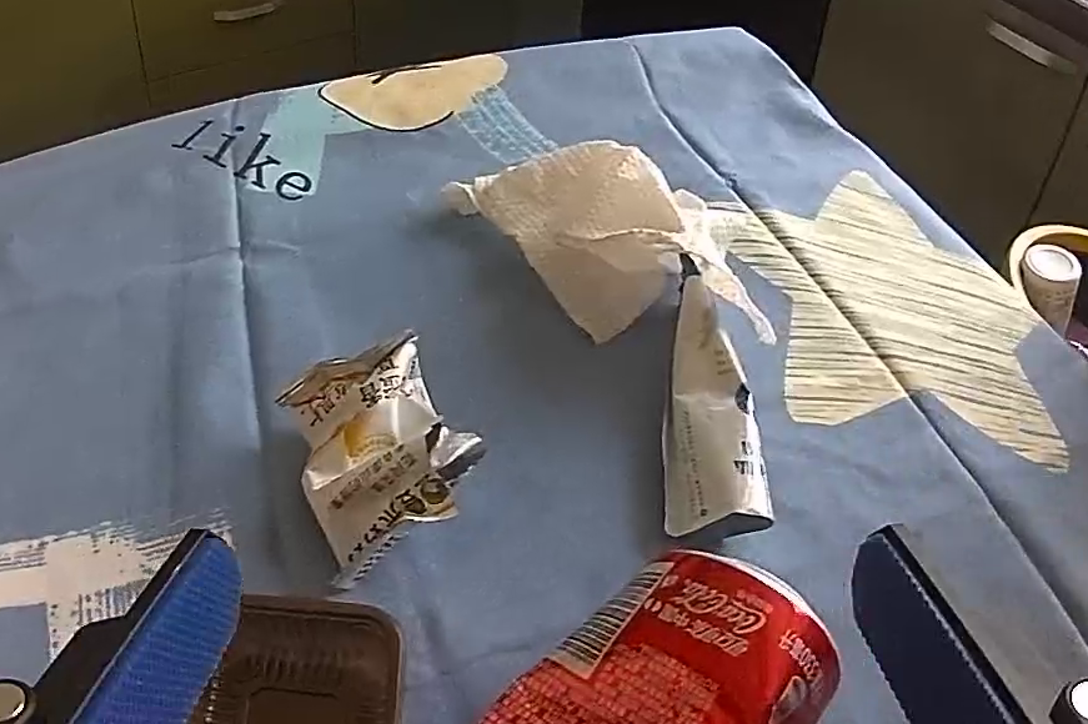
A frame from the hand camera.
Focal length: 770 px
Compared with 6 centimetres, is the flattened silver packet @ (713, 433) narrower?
yes

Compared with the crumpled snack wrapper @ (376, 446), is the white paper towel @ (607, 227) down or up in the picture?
up

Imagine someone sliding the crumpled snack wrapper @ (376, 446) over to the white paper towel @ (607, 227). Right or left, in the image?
right

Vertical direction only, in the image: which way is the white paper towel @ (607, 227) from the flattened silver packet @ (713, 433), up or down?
up

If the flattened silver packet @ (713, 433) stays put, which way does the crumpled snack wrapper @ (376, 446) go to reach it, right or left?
right

